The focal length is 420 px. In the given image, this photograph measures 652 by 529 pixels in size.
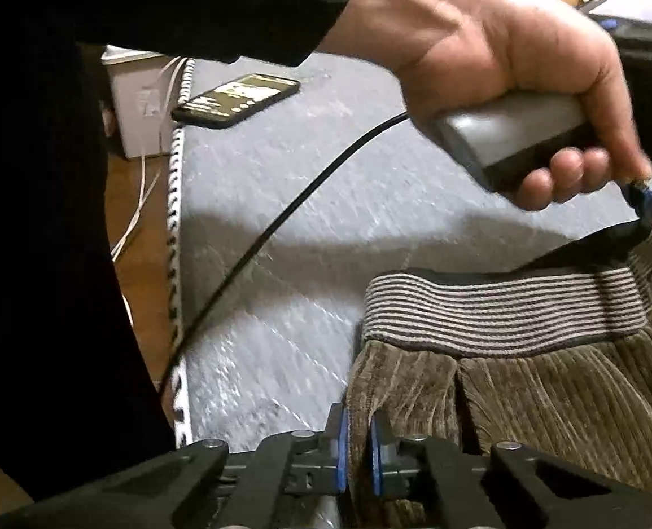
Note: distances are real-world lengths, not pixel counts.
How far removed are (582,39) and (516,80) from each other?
0.038 metres

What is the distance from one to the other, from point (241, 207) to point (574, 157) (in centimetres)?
23.5

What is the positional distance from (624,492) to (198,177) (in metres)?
0.360

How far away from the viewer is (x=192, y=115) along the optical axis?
1.411 feet

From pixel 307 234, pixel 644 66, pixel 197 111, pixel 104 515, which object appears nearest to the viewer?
pixel 104 515

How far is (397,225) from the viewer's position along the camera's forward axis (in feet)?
1.046

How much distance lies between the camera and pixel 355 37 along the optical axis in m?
0.154

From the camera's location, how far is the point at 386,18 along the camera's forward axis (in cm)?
14.7

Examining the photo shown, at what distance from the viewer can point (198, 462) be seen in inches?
3.12

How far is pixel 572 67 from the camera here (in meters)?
0.149

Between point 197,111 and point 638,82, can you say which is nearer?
point 638,82

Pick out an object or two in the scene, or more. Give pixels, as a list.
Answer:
- phone [237, 101]
- black cable [279, 219]
- corduroy [618, 417]
- waistband [505, 309]

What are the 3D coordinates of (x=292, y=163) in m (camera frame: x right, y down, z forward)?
(-0.031, -0.093, 0.380)

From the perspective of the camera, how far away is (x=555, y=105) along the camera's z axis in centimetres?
16.7

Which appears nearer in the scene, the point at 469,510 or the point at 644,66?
the point at 469,510

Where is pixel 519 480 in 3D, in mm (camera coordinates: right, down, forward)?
(37, 41, 67)

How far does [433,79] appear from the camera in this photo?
16.4 centimetres

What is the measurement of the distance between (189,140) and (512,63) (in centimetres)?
33.5
